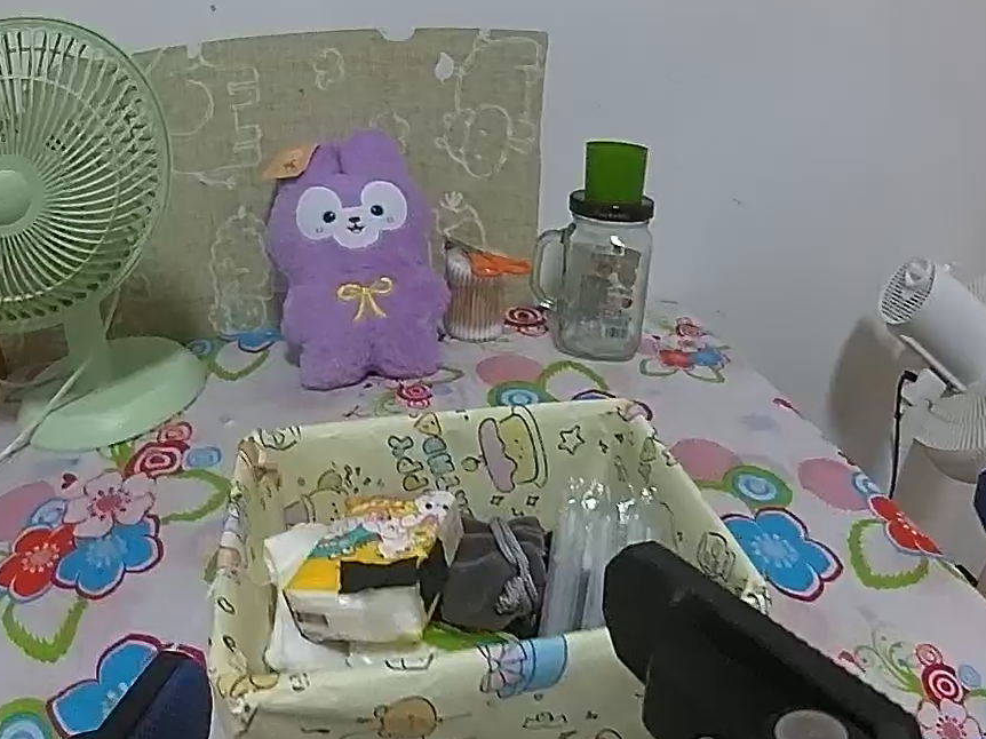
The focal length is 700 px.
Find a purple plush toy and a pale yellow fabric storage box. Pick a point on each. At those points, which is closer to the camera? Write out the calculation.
Purple plush toy: at (357, 268), depth: about 53.3 cm
Pale yellow fabric storage box: at (437, 725), depth: about 21.8 cm
Compare the depths: 21.8 < 53.3
Closer to the camera: pale yellow fabric storage box
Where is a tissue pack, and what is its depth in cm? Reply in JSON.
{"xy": [357, 588], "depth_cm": 24.0}
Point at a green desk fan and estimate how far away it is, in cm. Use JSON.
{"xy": [25, 233], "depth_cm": 35.1}
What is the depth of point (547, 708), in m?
0.23
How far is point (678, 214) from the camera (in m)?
0.70
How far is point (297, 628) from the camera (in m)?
0.25
